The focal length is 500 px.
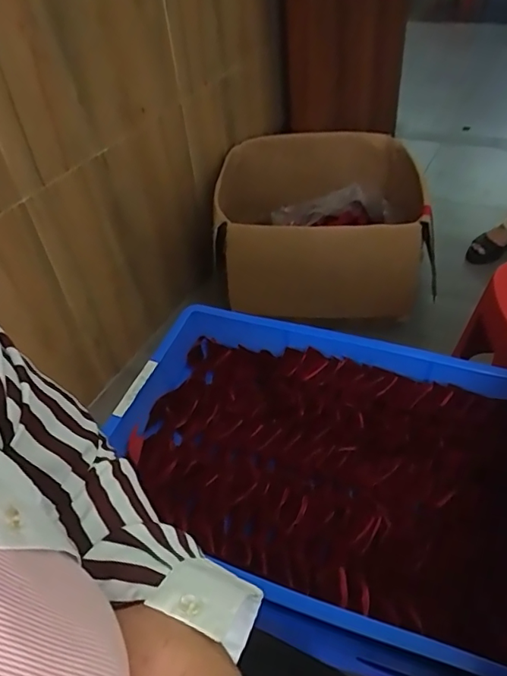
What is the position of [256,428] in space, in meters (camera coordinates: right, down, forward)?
(0.004, 0.127, 0.701)

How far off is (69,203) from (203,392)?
2.286 feet

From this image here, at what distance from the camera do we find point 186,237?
1.746 metres

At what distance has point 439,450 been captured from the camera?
0.630 meters

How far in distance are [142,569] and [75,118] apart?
1.141 meters

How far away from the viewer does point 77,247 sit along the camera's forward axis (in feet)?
4.118

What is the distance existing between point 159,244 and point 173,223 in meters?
0.089

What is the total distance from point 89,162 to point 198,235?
562 millimetres

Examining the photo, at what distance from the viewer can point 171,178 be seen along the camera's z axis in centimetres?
164.3

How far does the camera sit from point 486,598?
507 mm

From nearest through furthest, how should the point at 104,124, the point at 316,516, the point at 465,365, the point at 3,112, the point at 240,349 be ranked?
the point at 316,516
the point at 465,365
the point at 240,349
the point at 3,112
the point at 104,124

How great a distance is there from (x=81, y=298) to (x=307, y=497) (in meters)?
0.903

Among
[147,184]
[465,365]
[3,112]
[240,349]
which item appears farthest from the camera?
[147,184]

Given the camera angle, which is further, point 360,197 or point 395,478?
point 360,197

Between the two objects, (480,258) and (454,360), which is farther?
(480,258)

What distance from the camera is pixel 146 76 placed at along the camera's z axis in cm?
138.1

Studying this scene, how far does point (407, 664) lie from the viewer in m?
0.500

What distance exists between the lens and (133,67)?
4.379ft

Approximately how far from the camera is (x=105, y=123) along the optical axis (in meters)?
1.247

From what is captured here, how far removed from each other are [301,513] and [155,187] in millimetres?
1276

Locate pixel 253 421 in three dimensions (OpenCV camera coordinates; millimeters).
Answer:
(-1, 118, 705)

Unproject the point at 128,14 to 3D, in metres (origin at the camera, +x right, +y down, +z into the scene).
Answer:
(-0.315, -0.815, 1.262)

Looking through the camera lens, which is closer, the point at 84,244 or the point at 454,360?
the point at 454,360
